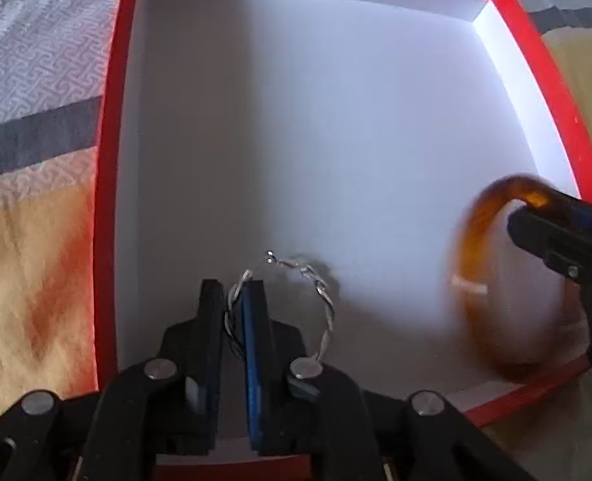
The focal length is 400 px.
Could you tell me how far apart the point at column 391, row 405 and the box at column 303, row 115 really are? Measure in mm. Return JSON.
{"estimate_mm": 112}

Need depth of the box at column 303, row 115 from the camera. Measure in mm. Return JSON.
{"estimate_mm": 150}

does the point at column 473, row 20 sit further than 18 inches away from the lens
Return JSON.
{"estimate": false}

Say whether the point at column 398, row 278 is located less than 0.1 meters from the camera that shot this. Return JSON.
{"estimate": false}

